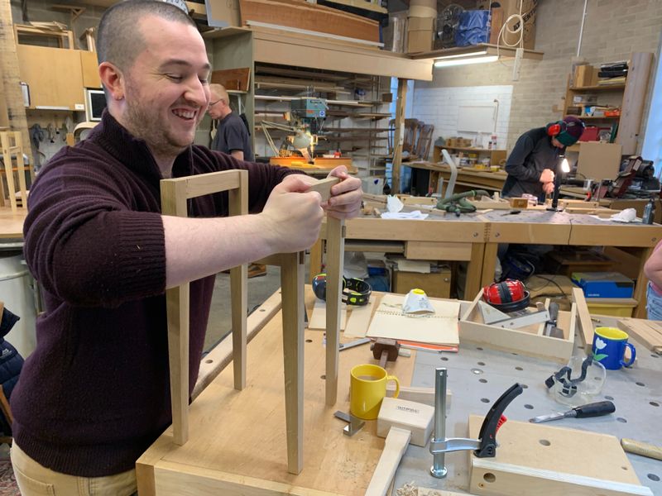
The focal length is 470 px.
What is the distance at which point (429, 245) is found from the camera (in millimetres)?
2969

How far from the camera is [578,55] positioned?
21.0 feet

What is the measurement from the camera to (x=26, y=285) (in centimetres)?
257

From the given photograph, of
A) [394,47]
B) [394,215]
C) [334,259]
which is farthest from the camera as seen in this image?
[394,47]

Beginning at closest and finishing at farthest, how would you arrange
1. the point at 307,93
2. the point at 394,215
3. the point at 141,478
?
the point at 141,478 < the point at 394,215 < the point at 307,93

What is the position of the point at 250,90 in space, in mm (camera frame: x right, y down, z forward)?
(-899, -1756, 5289)

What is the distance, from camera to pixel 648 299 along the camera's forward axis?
228 cm

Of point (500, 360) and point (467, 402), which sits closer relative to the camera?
point (467, 402)

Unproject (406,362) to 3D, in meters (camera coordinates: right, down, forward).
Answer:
(0.22, 0.33, 1.37)

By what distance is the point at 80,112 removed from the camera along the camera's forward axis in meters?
4.84

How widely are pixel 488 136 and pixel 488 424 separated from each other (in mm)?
7613

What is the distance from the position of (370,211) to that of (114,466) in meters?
2.41

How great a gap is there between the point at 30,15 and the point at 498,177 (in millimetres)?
5695

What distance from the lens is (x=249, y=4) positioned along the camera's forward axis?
17.3 feet

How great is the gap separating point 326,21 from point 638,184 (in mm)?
4072

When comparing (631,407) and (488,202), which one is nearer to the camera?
(631,407)

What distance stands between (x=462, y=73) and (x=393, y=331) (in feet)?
25.5

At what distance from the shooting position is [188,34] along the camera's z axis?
2.93 feet

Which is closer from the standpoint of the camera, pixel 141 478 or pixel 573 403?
pixel 141 478

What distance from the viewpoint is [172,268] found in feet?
2.21

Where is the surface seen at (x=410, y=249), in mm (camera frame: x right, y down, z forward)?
(494, 8, 2971)

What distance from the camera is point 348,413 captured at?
1.11 meters

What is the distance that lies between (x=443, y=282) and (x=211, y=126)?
3675 mm
